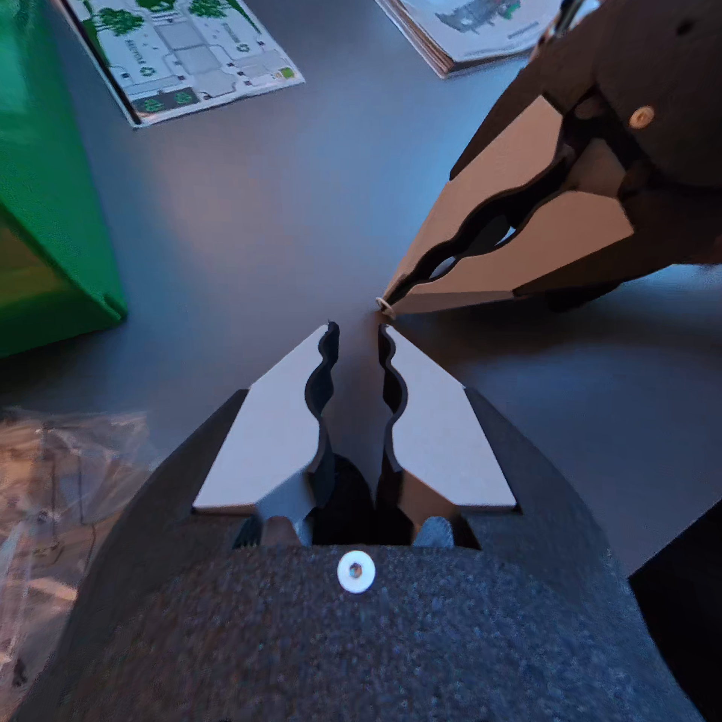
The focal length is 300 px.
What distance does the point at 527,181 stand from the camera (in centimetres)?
11.9

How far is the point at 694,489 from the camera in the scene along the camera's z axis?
16.2cm

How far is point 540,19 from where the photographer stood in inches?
10.27

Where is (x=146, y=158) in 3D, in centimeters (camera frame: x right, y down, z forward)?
(-12.7, -12.0, 18.0)

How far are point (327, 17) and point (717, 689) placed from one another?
1.600ft

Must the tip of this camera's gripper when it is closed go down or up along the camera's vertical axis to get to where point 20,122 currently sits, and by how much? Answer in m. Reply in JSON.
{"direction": "up", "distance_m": 0.068}

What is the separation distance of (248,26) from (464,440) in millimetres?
326

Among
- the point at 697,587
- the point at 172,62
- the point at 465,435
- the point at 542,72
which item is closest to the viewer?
the point at 465,435

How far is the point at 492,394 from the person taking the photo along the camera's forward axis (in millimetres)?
164

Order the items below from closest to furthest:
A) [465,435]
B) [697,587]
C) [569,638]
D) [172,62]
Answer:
[569,638] → [465,435] → [697,587] → [172,62]

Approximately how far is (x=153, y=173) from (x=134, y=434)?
0.493 ft

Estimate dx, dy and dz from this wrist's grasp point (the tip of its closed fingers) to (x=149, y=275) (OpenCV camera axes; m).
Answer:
(-0.111, -0.030, 0.006)

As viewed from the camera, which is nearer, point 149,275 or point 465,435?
point 465,435

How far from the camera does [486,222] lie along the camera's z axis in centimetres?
14.0

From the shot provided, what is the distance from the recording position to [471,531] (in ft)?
0.198

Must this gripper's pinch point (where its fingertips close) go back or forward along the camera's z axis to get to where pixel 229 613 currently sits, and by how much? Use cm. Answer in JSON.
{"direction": "back", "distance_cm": 10.8}

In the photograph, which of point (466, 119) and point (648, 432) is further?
point (466, 119)

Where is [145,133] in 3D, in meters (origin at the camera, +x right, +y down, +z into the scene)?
(-0.131, -0.139, 0.185)

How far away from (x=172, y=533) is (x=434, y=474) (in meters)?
0.055

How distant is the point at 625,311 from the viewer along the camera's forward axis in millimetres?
192

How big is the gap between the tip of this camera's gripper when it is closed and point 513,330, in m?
0.093

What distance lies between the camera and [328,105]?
213 mm

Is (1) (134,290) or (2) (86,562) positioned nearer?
(2) (86,562)

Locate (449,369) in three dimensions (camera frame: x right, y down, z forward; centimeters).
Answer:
(4.8, 0.5, 16.5)

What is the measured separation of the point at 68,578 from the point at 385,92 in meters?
0.329

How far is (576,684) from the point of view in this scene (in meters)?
0.039

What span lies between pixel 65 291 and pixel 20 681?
0.132m
